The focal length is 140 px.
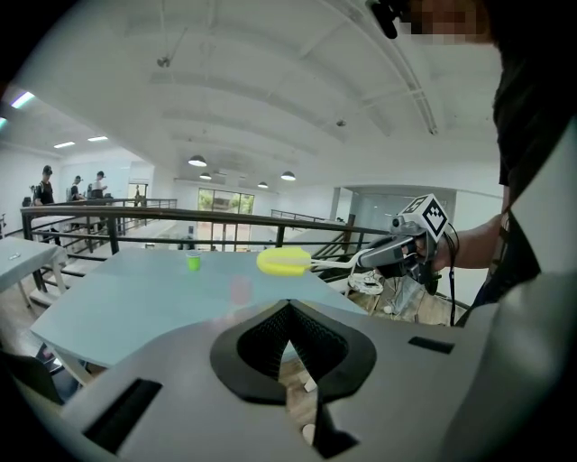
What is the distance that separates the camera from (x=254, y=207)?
633.9 cm

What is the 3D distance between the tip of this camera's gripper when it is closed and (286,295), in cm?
51.0

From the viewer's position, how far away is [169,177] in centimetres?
468.5

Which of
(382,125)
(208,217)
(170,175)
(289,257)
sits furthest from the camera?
(170,175)

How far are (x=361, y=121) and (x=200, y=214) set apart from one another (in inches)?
162.51

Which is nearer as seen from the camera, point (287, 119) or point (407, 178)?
point (407, 178)

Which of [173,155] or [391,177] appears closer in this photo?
[391,177]

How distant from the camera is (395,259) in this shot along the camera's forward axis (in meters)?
0.203

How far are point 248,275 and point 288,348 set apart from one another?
0.434m

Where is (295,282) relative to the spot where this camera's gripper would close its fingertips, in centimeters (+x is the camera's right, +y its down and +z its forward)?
(3.2, 21.6, 57.7)

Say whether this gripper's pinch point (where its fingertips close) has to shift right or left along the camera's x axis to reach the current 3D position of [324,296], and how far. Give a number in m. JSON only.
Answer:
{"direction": "right", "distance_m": 0.163}

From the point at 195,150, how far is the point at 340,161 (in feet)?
17.818

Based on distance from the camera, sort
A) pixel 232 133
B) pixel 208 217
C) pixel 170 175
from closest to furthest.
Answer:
1. pixel 208 217
2. pixel 232 133
3. pixel 170 175

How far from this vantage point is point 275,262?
0.218m

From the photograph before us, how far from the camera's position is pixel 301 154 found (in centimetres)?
494.4

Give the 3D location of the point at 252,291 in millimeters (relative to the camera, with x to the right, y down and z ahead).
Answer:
(-151, 259, 557)

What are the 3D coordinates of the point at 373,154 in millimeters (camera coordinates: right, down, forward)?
(2521, -2254, 3290)

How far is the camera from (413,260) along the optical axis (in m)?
0.208

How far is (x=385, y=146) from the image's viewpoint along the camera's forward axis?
2.964 metres

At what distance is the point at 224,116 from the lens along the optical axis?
2.973 metres

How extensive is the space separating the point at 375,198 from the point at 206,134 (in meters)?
6.340

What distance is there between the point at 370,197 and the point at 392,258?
5507 millimetres

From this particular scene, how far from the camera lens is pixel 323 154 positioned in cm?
472.8

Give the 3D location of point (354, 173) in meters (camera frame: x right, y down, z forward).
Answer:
(2.119, -1.830, 3.857)

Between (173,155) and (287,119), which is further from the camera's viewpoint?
(173,155)

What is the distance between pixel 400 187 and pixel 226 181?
681.7cm

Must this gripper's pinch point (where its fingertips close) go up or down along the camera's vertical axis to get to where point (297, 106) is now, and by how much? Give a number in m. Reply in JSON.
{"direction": "up", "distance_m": 3.138}
